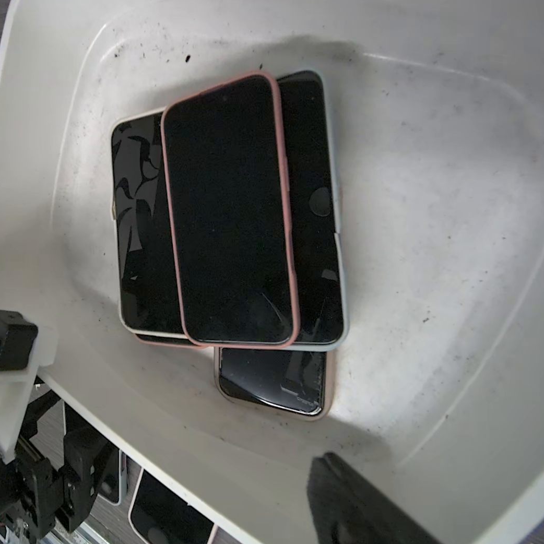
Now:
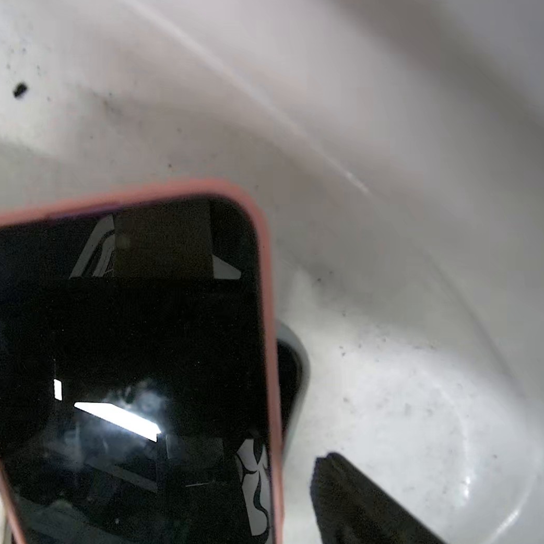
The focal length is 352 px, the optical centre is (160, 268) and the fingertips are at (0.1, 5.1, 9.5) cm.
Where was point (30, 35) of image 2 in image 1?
[188, 35]
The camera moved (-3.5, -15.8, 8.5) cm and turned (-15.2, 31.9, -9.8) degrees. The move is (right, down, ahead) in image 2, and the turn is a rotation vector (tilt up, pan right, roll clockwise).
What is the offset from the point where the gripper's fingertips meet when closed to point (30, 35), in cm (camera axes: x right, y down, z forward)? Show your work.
Same point in image 1: (188, 35)
Lens distortion: small, but non-square pixels can throw off triangulation
Estimated depth ≈ 9.9 cm
Right of the camera ≈ -3.7 cm
Down from the camera ≈ -6.1 cm
Offset = (right, down, depth) − fingertips = (-3.7, -6.1, 9.9) − (0.1, 5.1, 9.5) = (-3.8, -11.2, 0.4) cm
Would the fingertips close on that exact spot? no
